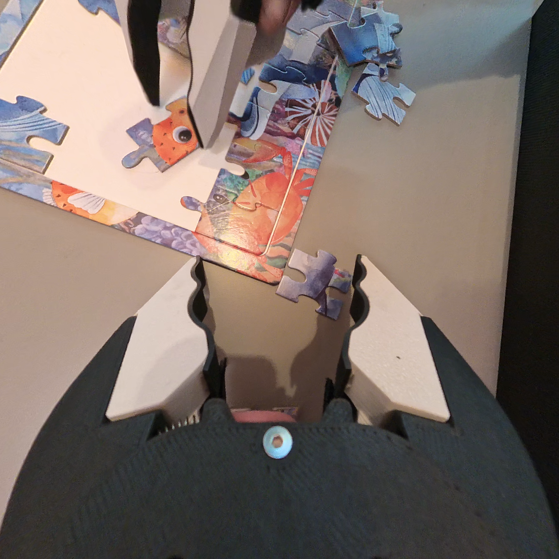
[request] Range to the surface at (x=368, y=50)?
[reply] Roughly 18.9 cm.
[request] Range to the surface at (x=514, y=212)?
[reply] Roughly 19.6 cm.
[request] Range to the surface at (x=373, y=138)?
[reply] Roughly 18.3 cm.
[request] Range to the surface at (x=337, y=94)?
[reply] Roughly 18.1 cm.
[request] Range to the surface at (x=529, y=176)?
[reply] Roughly 19.0 cm.
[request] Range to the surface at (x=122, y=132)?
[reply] Roughly 15.0 cm.
